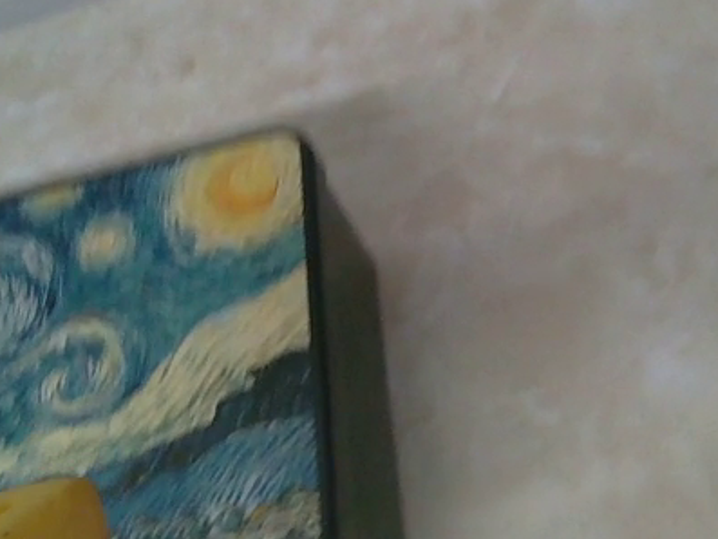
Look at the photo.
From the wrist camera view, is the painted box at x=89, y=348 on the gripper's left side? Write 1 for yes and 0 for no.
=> 1
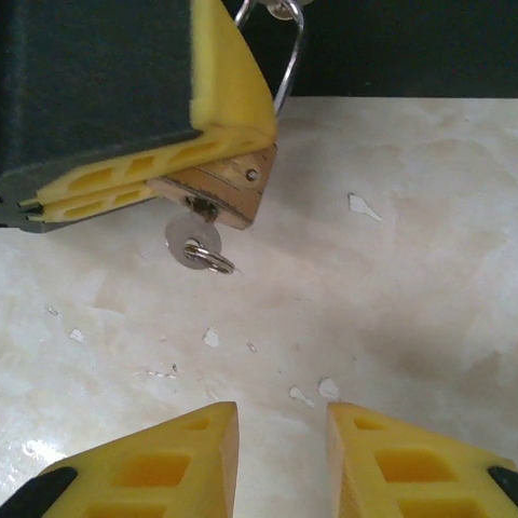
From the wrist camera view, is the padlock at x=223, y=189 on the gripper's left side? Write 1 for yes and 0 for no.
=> 1
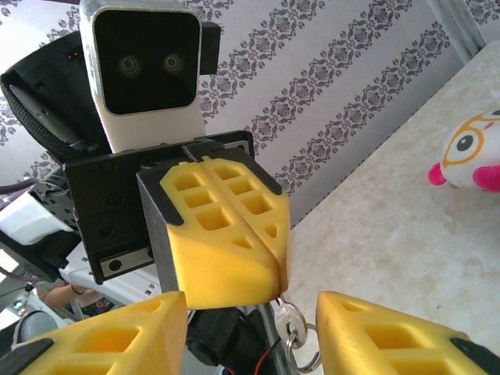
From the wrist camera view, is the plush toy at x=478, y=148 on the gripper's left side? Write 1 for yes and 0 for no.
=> 0
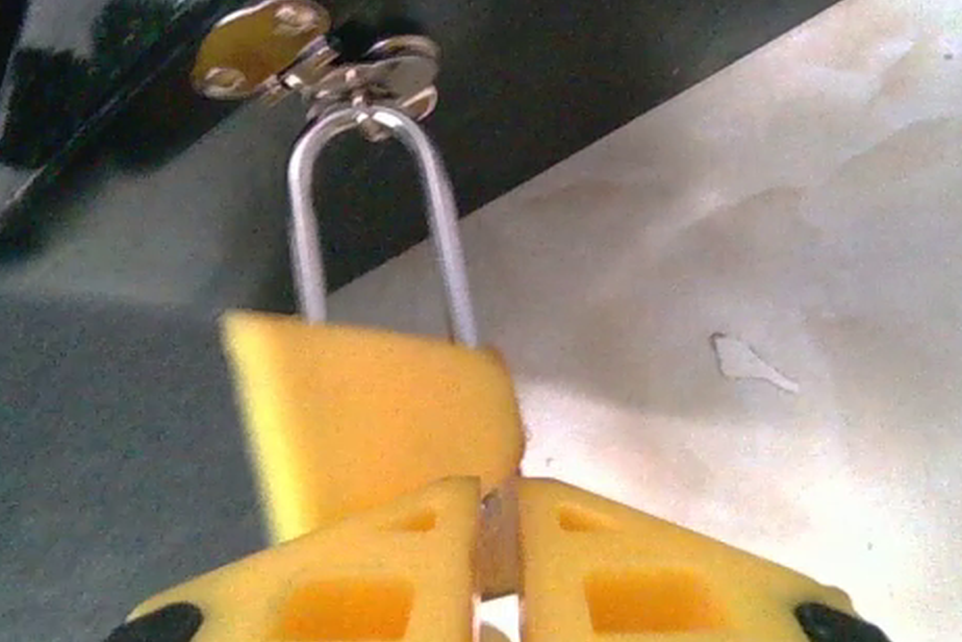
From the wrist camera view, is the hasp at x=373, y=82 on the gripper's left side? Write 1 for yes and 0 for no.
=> 1
